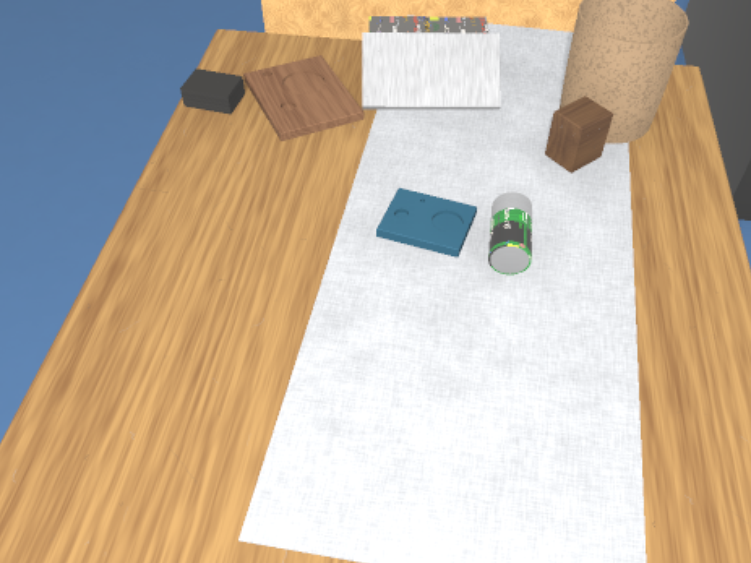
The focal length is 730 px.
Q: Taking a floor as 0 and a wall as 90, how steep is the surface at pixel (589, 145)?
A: 90°.
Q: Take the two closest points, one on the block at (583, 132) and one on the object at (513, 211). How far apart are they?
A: 3.2 inches.
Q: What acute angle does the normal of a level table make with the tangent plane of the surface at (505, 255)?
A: 1°.
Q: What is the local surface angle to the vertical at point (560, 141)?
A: 0°.
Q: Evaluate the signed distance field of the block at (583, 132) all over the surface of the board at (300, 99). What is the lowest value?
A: 6.9 inches.
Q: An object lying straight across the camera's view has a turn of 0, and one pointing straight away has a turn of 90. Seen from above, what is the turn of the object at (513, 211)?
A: 82°.
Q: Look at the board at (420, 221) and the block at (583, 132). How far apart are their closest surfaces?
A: 4.1 inches.
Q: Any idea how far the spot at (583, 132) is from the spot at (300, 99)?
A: 10.6 inches.
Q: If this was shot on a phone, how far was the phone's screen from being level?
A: 43°.
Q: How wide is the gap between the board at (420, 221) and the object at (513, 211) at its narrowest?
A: 0.5 inches.
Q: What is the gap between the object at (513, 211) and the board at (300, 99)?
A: 7.0 inches.
